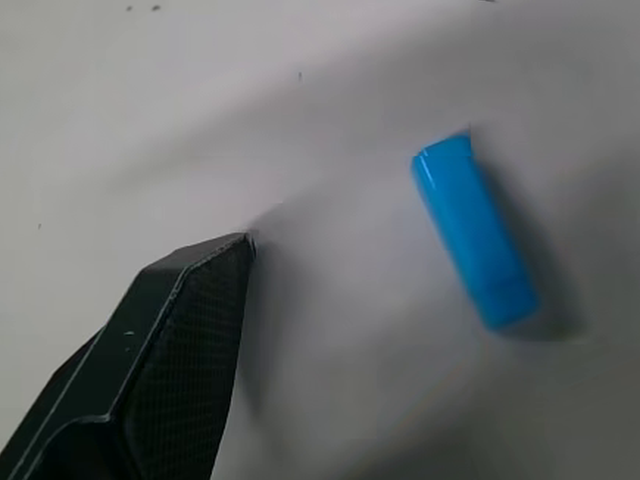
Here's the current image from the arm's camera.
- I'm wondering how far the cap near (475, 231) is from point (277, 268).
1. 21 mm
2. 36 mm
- 2
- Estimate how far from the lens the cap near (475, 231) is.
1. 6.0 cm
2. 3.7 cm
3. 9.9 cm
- 3
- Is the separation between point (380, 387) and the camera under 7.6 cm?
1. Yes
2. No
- 2
